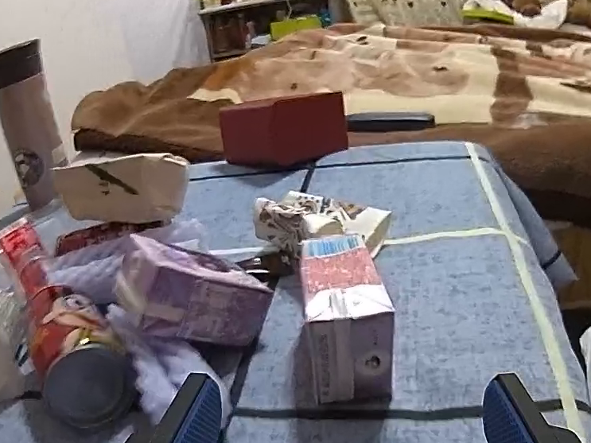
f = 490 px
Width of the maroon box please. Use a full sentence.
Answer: From the image, the width of the maroon box is estimated at 6.7 centimeters.
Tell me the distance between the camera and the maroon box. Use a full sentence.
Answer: The distance from the camera to the maroon box is 46.8 centimeters.
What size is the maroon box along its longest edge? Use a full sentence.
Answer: At full length, the maroon box measures close to 13.4 centimeters.
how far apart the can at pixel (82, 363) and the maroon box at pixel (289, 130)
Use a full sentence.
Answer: A string stretched from the can at pixel (82, 363) to the maroon box at pixel (289, 130) would measure 32.5 centimeters.
